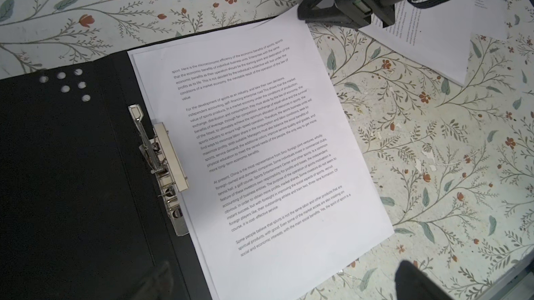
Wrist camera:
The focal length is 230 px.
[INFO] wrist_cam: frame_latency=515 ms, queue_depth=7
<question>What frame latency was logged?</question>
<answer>The logged frame latency was 515 ms.</answer>
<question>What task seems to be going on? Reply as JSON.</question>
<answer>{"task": "handling printed pages in a ring binder"}</answer>
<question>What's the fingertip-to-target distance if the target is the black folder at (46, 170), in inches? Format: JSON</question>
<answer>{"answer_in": 10.2}</answer>
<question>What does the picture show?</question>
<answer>It shows a gripper at the corner of printed pages in an open black binder on a floral-patterned surface.</answer>
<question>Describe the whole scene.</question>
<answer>An open black binder with a metal clasp lies on a surface covered in a floral pattern, with printed white pages resting on its right side. A dark gripper is at the top edge, by the corner of the pages. More printed paper lies at the upper right.</answer>
